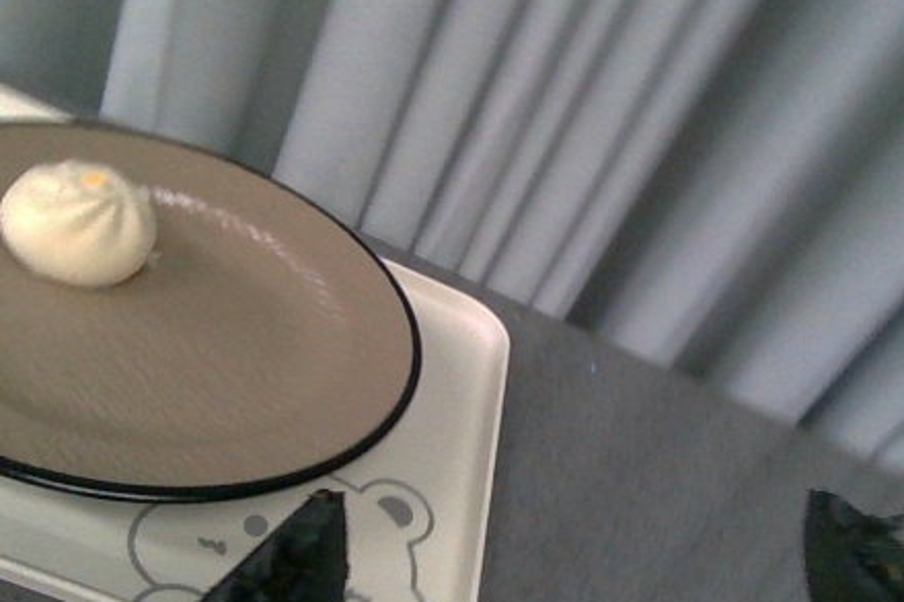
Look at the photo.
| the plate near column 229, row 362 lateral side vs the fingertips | left |
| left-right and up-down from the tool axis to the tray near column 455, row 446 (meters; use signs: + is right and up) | -0.028, -0.182 |
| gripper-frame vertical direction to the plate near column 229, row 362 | down |
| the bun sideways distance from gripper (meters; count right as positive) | -0.171 |
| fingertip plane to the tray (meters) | 0.245 |
